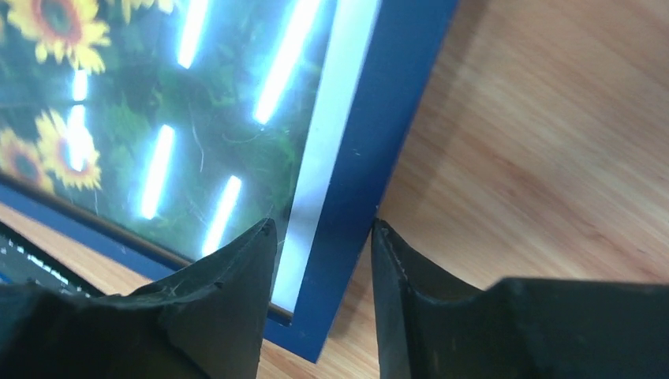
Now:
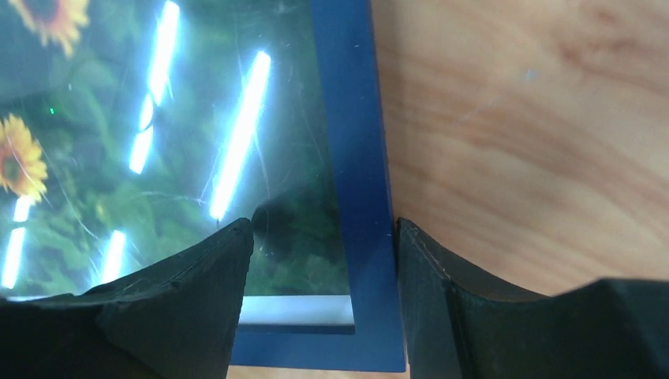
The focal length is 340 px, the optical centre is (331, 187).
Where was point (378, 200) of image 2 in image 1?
moved
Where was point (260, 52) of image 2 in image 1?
out of view
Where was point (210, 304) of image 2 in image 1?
on the gripper
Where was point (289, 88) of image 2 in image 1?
out of view
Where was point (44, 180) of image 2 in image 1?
out of view
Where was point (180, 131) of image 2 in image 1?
out of view
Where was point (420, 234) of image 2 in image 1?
on the gripper
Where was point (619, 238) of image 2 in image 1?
out of view
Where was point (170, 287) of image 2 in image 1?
on the gripper
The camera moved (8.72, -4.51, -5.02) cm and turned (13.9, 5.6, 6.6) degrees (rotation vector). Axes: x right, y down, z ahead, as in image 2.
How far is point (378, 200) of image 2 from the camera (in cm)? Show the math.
Same point in image 1: it moved, so can't triangulate
Depth by eye ~ 13.5 cm
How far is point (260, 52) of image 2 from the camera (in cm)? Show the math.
Same point in image 1: out of view, so can't triangulate
Depth by eye ~ 13.6 cm
